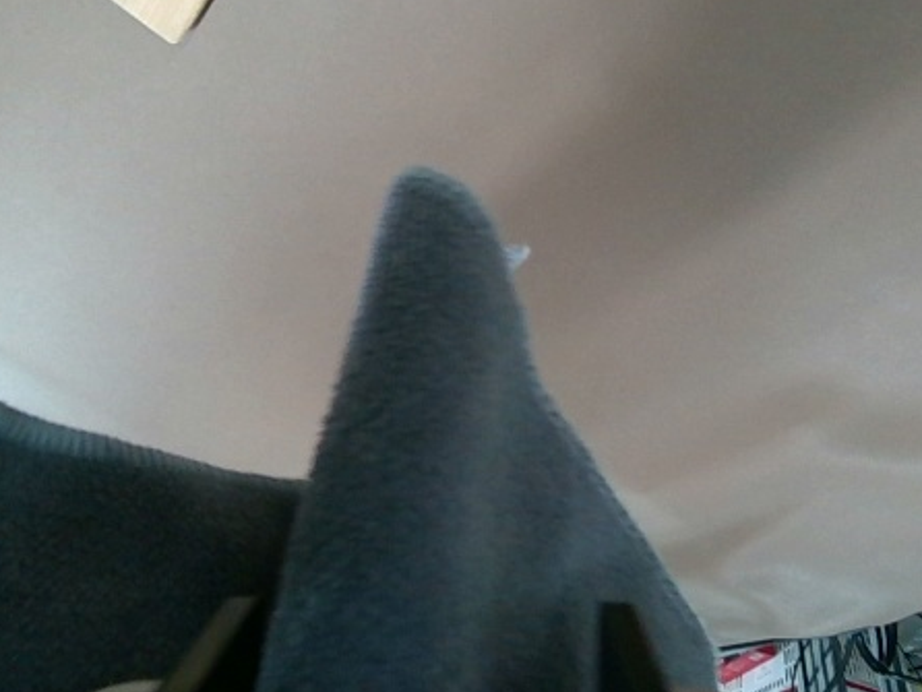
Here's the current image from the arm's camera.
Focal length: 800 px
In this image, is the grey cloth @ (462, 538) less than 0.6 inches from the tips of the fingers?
No.

